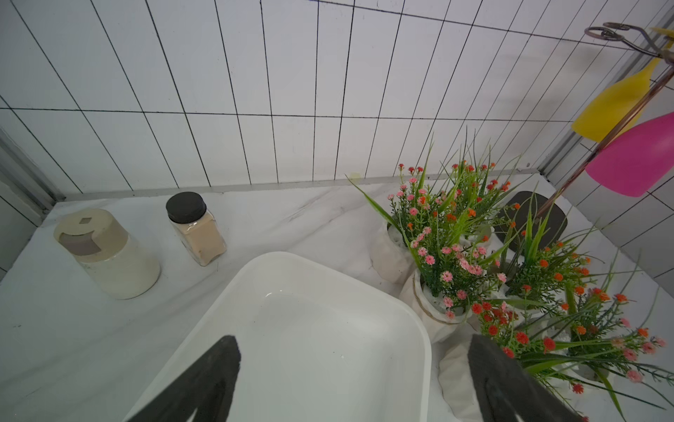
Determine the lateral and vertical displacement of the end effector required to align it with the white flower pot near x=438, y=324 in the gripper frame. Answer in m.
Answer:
right: 0.113 / down: 0.160
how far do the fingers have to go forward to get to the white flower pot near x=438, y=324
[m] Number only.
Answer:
0.139
